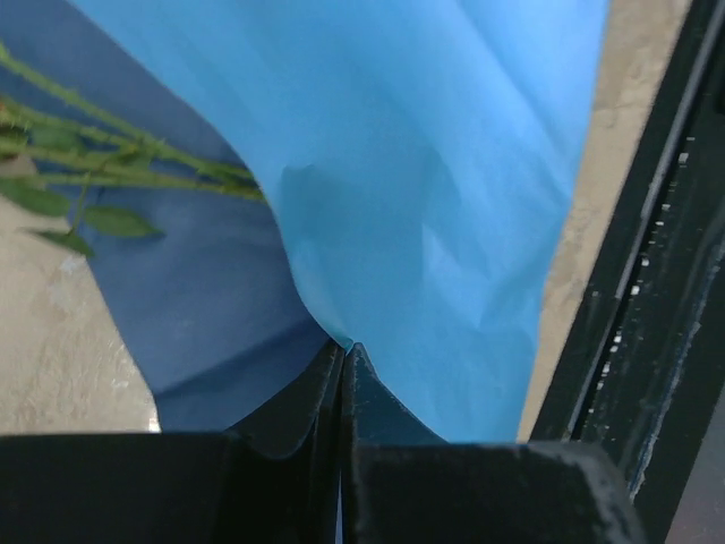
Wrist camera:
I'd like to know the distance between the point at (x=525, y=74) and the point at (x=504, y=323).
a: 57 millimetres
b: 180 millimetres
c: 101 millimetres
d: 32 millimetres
b: 180 millimetres
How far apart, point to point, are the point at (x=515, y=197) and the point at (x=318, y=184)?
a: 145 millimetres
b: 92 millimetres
a: 145 millimetres
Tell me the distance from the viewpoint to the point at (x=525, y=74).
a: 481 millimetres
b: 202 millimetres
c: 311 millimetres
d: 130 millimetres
c: 311 millimetres
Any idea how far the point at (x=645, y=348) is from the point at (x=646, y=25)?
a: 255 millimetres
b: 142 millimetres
a: 255 millimetres
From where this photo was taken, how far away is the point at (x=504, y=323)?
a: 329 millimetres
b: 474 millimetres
a: 329 millimetres
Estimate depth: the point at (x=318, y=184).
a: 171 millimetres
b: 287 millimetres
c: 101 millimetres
b: 287 millimetres
